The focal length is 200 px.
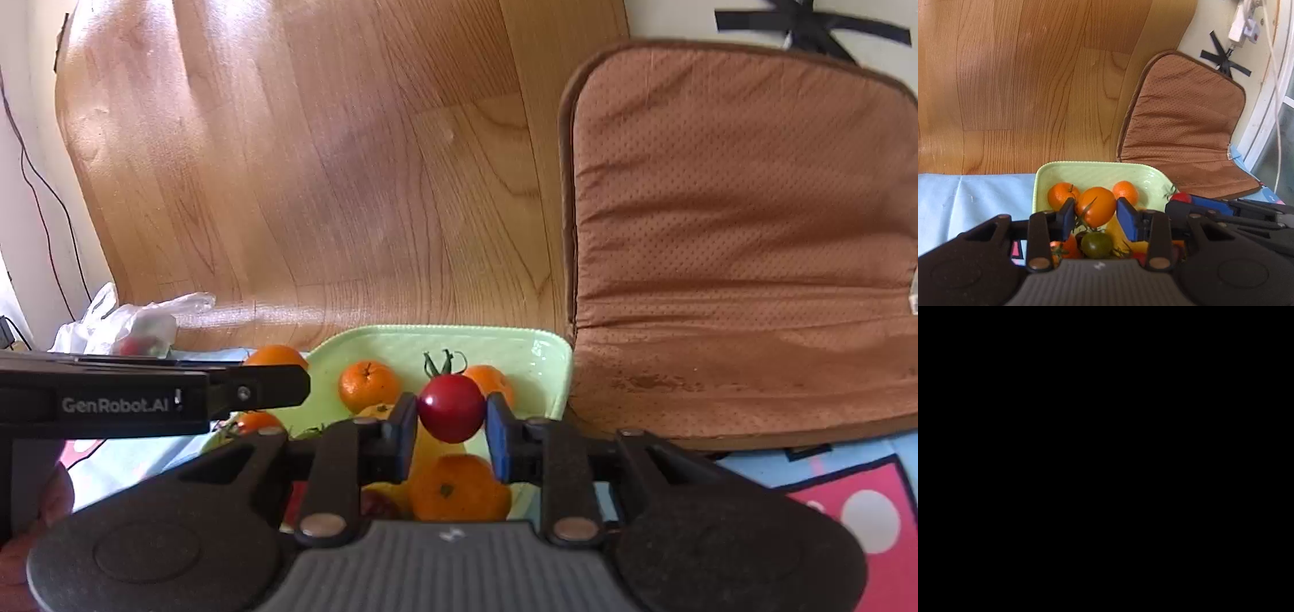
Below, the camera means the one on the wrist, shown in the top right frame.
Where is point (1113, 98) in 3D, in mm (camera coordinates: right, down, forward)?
(12, -94, 342)

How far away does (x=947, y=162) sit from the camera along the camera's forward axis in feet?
0.837

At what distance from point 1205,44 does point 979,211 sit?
48.3 centimetres

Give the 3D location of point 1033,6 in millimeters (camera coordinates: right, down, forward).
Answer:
(-92, -189, 199)

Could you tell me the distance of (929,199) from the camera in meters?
0.187

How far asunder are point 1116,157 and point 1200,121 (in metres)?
0.207

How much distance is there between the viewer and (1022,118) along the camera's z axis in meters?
0.301

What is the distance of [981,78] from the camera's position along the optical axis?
0.235 meters

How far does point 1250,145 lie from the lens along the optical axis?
0.549 meters

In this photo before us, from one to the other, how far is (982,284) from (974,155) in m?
0.302

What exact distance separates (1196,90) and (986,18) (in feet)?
1.257

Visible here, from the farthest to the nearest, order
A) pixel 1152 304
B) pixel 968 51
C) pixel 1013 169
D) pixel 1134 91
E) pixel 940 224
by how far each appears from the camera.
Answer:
pixel 1134 91, pixel 1013 169, pixel 968 51, pixel 940 224, pixel 1152 304

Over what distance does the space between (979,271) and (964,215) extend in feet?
0.644

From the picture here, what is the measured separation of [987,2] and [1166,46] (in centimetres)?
28.9

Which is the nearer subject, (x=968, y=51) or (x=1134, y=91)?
(x=968, y=51)

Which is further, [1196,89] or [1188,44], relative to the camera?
[1196,89]

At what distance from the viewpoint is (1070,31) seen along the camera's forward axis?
0.239 meters

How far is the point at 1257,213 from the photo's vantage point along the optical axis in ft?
0.479

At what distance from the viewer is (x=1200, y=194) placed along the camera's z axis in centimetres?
32.0

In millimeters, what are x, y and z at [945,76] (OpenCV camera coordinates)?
(-229, -110, 208)

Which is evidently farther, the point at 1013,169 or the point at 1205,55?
the point at 1205,55

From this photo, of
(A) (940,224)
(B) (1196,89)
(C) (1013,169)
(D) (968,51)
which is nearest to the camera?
(A) (940,224)

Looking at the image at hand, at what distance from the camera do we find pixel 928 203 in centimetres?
18.1
